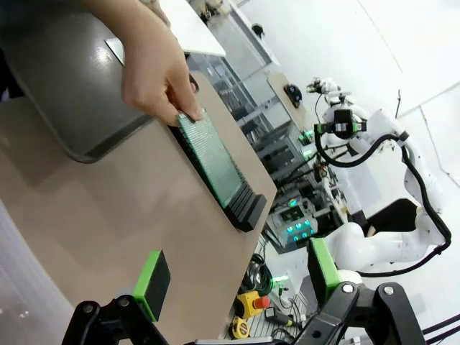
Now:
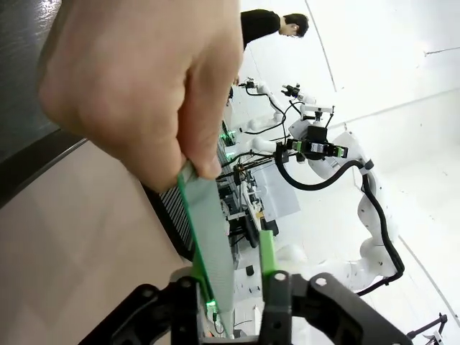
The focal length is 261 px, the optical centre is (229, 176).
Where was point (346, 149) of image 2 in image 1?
[363, 123]
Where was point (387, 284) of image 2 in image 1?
[439, 253]
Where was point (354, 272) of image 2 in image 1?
[405, 243]
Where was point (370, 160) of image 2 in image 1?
[404, 132]
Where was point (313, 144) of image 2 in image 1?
[336, 125]
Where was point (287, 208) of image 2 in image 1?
[370, 198]
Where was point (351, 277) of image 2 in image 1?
[403, 248]
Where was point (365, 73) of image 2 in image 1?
[427, 50]
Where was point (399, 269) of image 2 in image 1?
[445, 236]
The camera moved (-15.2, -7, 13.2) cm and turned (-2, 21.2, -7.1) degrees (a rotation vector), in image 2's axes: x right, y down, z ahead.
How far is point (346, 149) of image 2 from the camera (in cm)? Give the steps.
Match in image 1: (363, 123)
Lens distortion: too large to triangulate
Depth ≈ 57.5 cm
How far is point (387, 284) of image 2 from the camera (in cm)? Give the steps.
Match in image 1: (439, 253)
Lens distortion: too large to triangulate
Depth ≈ 72.6 cm
